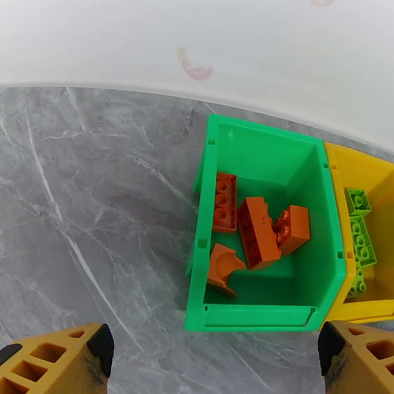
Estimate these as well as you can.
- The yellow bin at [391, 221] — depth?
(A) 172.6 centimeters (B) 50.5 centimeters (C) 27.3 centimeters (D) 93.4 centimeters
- C
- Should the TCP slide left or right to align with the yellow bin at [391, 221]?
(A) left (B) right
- B
